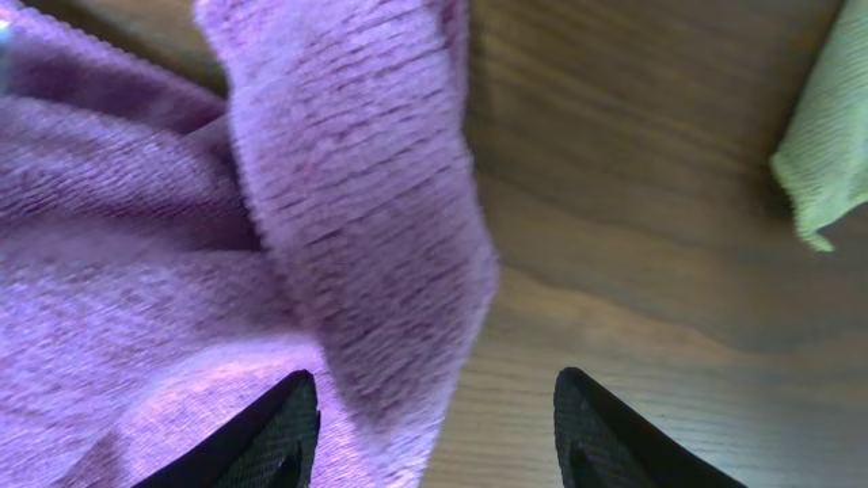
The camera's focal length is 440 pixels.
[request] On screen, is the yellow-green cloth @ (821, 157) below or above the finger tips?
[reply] The yellow-green cloth @ (821, 157) appears above the finger tips in the 2D image.
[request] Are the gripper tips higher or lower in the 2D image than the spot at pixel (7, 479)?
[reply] The gripper tips are higher in the 2D image.
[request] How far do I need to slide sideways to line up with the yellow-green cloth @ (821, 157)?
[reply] My estimate is 14.0 cm right.
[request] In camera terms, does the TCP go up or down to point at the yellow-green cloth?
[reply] Shift up, then it points at the yellow-green cloth.
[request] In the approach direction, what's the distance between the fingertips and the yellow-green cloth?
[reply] 8.4 cm ahead.
